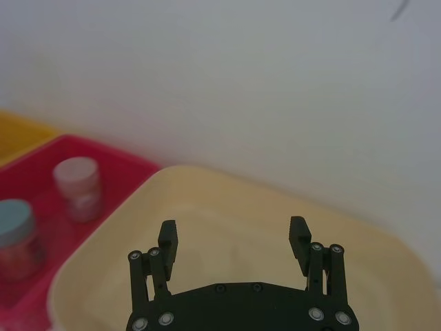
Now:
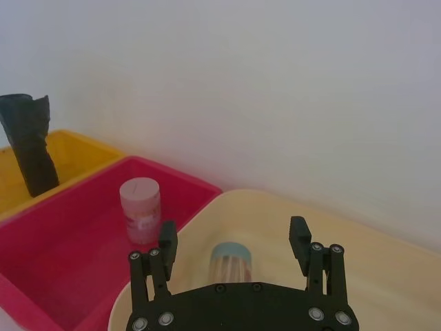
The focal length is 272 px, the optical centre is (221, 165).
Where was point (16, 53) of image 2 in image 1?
out of view
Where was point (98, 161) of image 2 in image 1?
[27, 140]
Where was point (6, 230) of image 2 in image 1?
out of view
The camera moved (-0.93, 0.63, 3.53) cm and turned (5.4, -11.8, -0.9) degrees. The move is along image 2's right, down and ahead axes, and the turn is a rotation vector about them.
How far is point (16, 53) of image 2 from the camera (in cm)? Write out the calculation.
Same point in image 1: out of view, so can't triangulate
Estimated depth ≈ 56.6 cm
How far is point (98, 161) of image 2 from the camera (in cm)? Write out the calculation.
Same point in image 1: (27, 140)
Lens distortion: small
Without the rotation = (27, 140) rotated by (-5.4, 11.8, 0.9) degrees = (102, 165)
Parallax in x = 102 - 98 = 4 px, too small to triangulate
Estimated depth ≈ 47.3 cm
